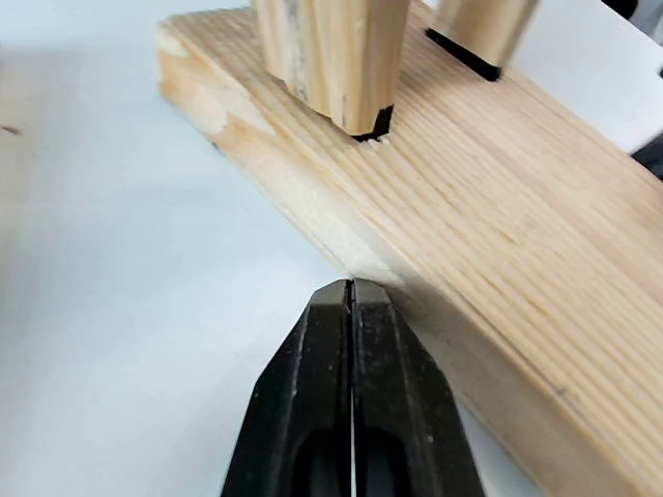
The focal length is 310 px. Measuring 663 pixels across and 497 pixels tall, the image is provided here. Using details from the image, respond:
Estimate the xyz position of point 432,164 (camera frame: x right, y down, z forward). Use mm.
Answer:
(32, -36, 109)

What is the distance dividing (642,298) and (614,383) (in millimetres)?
37

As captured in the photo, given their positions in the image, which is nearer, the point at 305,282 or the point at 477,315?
the point at 477,315

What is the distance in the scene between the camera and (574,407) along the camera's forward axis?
72mm

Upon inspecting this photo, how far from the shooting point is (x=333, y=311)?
0.239 ft

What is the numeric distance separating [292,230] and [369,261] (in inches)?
1.48

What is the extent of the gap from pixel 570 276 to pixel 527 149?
0.204 ft

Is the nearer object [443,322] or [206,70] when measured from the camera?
[443,322]

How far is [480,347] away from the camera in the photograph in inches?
3.18

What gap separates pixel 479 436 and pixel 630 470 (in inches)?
1.38

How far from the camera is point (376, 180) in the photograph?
9.8 centimetres

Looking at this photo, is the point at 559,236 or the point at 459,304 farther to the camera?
the point at 559,236

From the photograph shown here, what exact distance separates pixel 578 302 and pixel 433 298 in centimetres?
4.2

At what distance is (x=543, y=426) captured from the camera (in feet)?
0.255

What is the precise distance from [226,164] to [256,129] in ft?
0.090

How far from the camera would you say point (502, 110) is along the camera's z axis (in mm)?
141

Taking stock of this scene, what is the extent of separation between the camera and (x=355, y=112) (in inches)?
3.78

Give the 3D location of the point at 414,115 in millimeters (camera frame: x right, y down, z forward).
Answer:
(28, -59, 121)

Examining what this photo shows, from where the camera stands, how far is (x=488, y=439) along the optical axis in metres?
0.094

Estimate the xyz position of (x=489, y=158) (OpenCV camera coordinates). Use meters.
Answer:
(0.056, -0.042, 0.119)

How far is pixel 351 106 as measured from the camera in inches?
3.74
